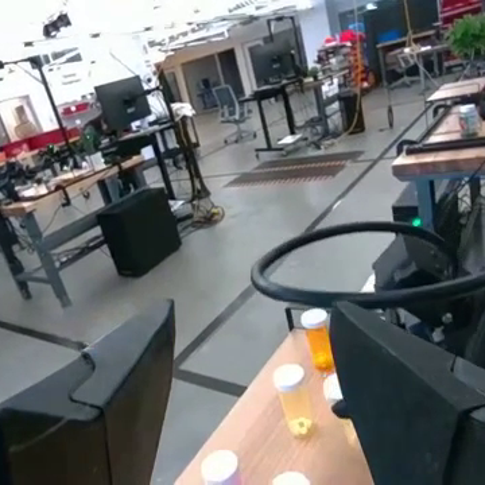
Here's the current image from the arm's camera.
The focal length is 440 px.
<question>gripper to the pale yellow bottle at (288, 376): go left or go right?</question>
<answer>right</answer>
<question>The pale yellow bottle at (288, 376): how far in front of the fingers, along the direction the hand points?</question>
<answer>21.8 cm</answer>
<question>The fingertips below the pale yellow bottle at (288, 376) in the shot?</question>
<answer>no</answer>
